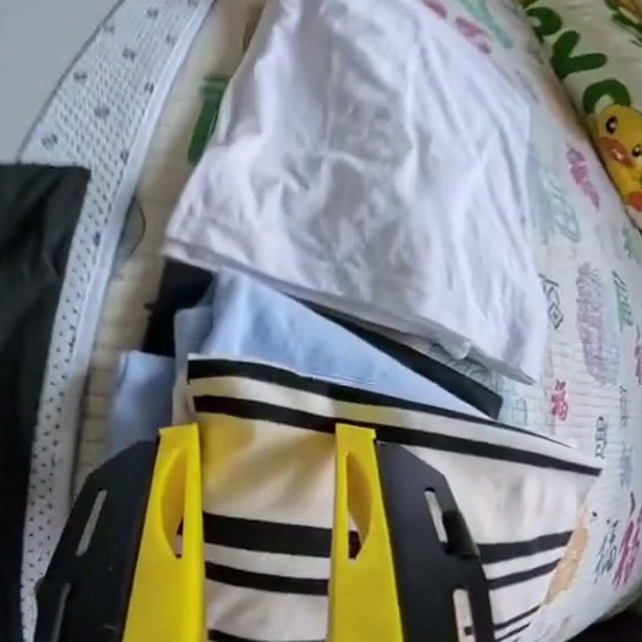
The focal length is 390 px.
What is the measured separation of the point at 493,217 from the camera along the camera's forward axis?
36.3cm

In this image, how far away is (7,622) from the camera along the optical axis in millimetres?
140

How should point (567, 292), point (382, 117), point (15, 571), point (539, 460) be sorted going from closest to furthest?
point (15, 571) < point (539, 460) < point (382, 117) < point (567, 292)

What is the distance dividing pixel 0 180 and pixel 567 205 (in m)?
0.754

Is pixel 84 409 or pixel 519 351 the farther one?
pixel 519 351

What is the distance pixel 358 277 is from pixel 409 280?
0.036 m

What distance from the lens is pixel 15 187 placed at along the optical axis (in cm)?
20.7

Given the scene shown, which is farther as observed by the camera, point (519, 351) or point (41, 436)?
point (519, 351)

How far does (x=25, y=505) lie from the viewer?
0.172 meters

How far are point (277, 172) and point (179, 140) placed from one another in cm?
8.8

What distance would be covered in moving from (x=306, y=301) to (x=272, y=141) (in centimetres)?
12.9

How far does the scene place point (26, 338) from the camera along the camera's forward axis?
0.643ft

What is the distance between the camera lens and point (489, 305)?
330mm

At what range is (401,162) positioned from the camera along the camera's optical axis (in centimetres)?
30.8

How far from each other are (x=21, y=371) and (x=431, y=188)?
0.320 meters

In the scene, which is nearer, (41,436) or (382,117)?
(41,436)

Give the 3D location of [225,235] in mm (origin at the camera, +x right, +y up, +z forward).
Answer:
(-60, 58, 253)

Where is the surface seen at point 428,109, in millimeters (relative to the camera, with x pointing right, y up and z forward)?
(104, 207, 355)

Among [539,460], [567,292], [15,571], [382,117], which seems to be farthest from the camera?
[567,292]

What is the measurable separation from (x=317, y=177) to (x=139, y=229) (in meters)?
0.133

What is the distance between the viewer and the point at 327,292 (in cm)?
28.1

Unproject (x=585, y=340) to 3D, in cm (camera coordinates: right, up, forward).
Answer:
(41.6, -0.3, 55.0)

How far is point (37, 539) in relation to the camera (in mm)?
171
